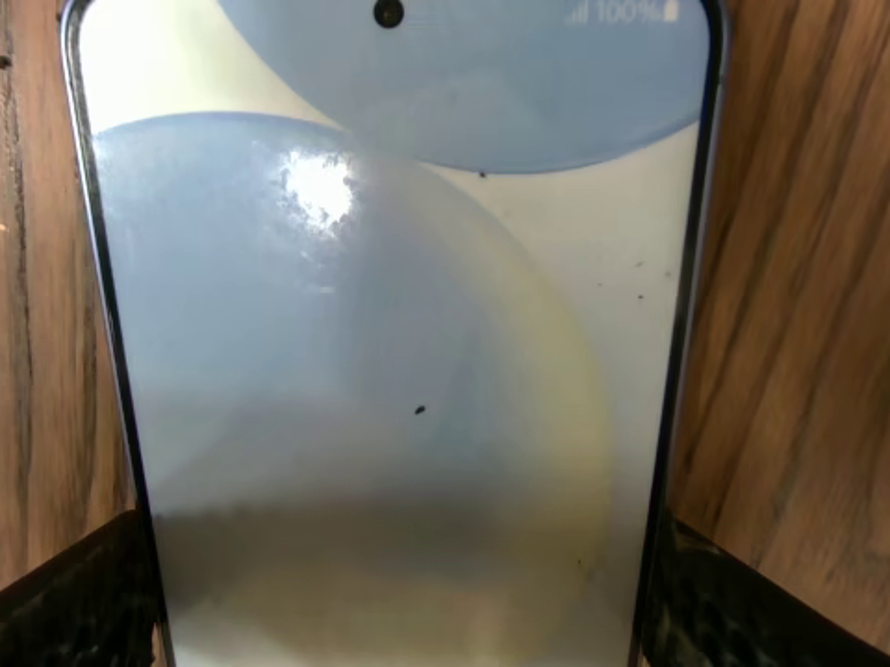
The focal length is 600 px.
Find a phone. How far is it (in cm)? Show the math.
Pixel: (395, 176)
Opposite edges: (110, 333), (686, 333)
Apparent size = 686 - 110 = 576 px
Actual size ≈ 7.4 cm
Depth = focal length * actual size / apparent size = 600 * 7.4 / 576 = 7.7 cm
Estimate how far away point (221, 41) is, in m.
0.067
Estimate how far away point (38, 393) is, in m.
0.091
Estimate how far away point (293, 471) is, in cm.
8.2
